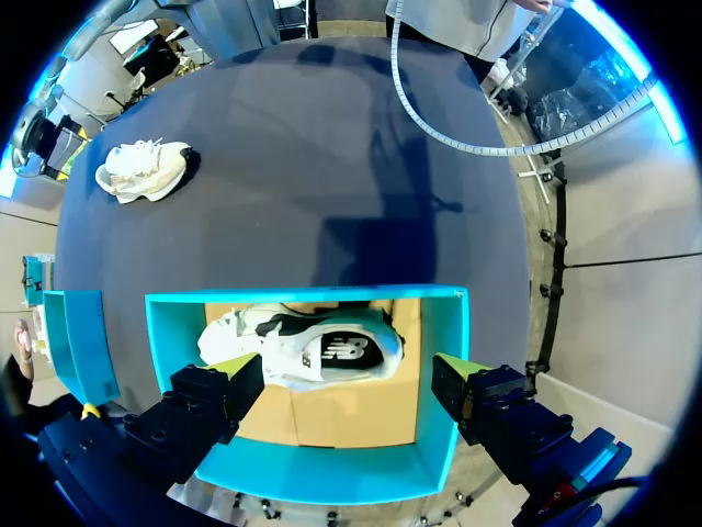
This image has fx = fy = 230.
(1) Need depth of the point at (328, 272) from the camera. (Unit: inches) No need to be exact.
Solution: 14
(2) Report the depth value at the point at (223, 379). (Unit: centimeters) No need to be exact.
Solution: 7
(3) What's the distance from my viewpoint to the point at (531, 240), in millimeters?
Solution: 1133
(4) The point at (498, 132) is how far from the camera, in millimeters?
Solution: 368
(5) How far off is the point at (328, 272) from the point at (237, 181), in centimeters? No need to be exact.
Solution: 23
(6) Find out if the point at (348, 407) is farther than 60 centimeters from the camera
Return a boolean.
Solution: false
